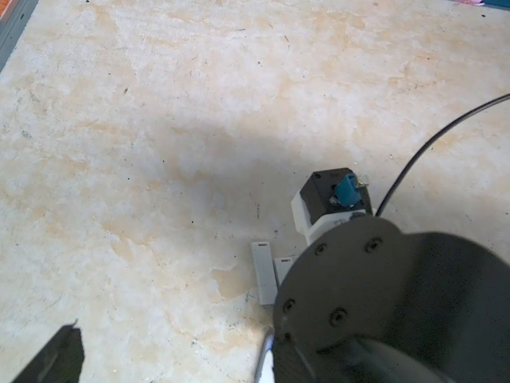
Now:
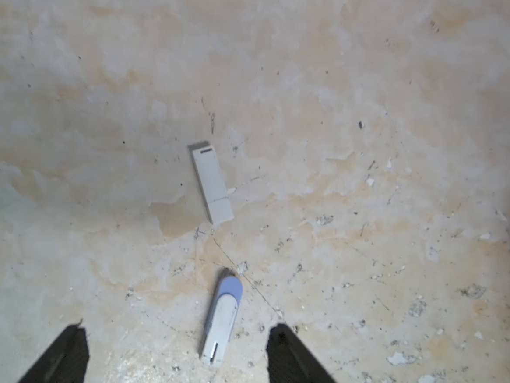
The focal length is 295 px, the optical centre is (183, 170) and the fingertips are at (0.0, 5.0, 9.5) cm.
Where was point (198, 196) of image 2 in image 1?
[249, 266]
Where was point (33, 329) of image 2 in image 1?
[119, 364]
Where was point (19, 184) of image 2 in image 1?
[117, 248]
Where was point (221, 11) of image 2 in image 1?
[262, 131]
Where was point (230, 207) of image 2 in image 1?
[274, 278]
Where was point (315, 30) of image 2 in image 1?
[333, 146]
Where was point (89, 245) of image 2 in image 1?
[164, 299]
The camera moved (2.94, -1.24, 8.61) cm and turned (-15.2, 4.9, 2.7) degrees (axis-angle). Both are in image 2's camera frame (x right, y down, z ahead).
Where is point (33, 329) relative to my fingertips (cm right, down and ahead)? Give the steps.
Match in image 1: (119, 364)
Lens distortion: small
Without the rotation = (119, 364) rotated by (15.2, -4.9, -2.7) degrees = (108, 272)
Parallax in x = 108 - 33 = 75 px
Pixels from centre = 108 - 183 = -75 px
Depth = (focal length * move right - pixels from centre * move ahead) / parallax = (295 * 2.94 - (-75) * 8.61) / 75 = (867.3 - (-645.75)) / 75 = 1513.05 / 75 = 20.2 cm
Right of the camera ~ -10.3 cm
Down from the camera ~ 10.2 cm
Offset = (right, down, depth) - fingertips = (-10.3, 10.2, 20.2) - (0.0, 5.0, 9.5) = (-10.3, 5.2, 10.7) cm
If I closed now, would that point be between the fingertips? no
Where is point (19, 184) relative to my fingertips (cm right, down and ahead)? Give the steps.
Match in image 1: (117, 248)
Lens distortion: small
Without the rotation = (117, 248) rotated by (15.2, -4.9, -2.7) degrees = (95, 172)
Parallax in x = 95 - 19 = 76 px
Pixels from centre = 95 - 183 = -88 px
Depth = (focal length * move right - pixels from centre * move ahead) / parallax = (295 * 2.94 - (-88) * 8.61) / 76 = (867.3 - (-757.68)) / 76 = 1624.98 / 76 = 21.4 cm
Right of the camera = (x - centre x) * depth / focal length = (19 - 183) * 21.4 / 295 = -11.9 cm
Down from the camera = (y - centre y) * depth / focal length = (184 - 170) * 21.4 / 295 = 1.0 cm
Offset = (right, down, depth) - fingertips = (-11.9, 1.0, 21.4) - (0.0, 5.0, 9.5) = (-11.9, -4.0, 11.9) cm
If I closed now, would that point be between the fingertips? no
